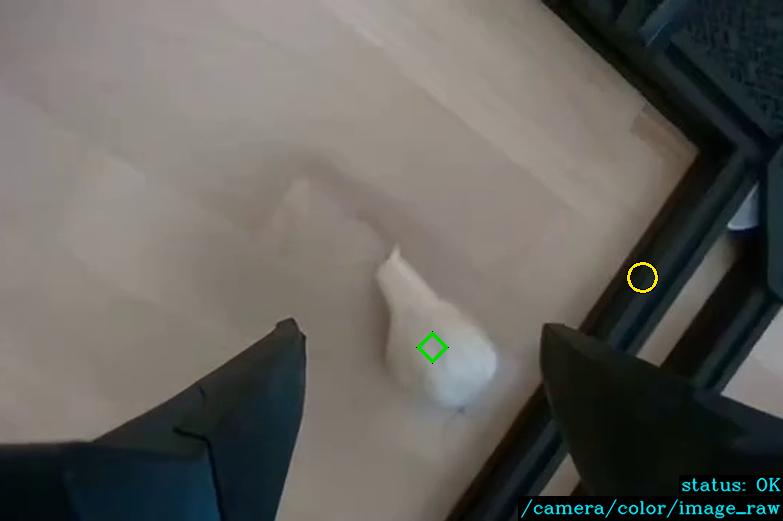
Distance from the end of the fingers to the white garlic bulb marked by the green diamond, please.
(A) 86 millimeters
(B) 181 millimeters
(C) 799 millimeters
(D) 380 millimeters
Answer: (A)
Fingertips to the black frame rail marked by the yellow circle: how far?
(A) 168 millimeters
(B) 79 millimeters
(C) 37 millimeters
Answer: (A)
